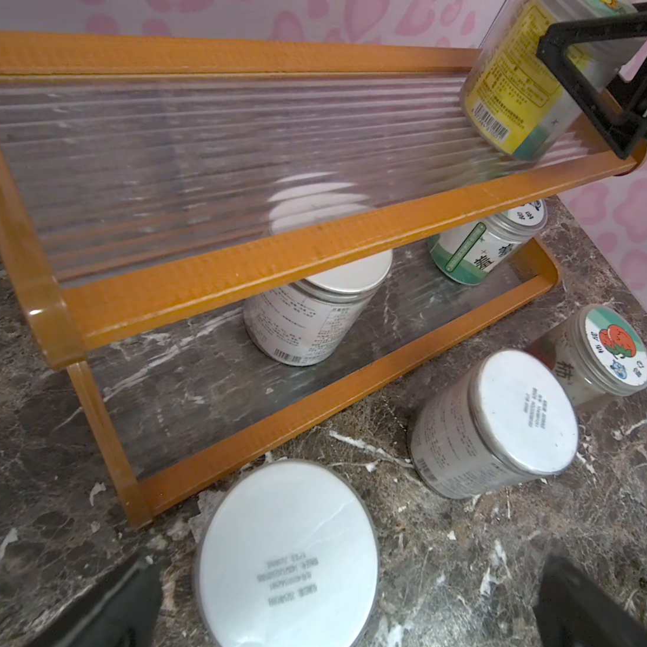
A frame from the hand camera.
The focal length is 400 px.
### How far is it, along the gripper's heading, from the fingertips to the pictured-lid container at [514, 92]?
252 millimeters

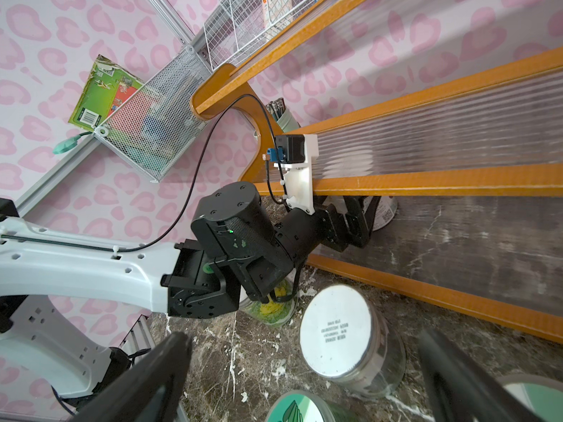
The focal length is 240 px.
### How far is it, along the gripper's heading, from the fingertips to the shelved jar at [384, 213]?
301 millimeters

